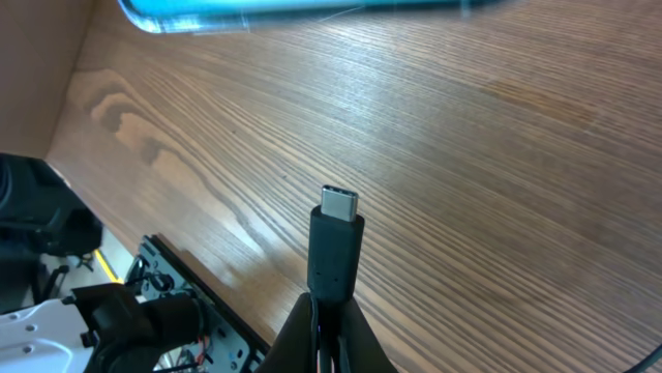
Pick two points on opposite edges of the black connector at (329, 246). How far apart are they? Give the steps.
Real span ≈ 1.2 cm
Edge pixels: (310, 245), (359, 248)
Span in pixels = sqrt((359 - 310)^2 + (248 - 245)^2) = 49 px
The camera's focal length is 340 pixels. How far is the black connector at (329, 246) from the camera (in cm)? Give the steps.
Depth = focal length * real span / span in pixels = 340 * 1.2 / 49 = 8.3 cm
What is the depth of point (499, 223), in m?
0.288
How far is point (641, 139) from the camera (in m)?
0.249
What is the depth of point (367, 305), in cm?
33.6
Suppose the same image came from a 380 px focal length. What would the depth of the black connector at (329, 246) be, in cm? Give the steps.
Depth = focal length * real span / span in pixels = 380 * 1.2 / 49 = 9.3 cm
